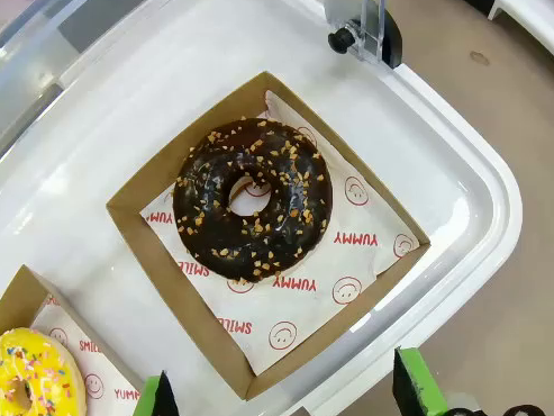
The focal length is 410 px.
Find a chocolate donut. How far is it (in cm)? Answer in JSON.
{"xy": [253, 246], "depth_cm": 21.2}
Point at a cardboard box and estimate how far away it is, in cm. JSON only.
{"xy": [156, 175], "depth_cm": 24.4}
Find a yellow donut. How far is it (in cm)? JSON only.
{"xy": [32, 380], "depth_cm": 22.4}
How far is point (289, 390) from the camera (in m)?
0.223
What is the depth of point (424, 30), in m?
0.255
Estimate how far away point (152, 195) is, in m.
0.252
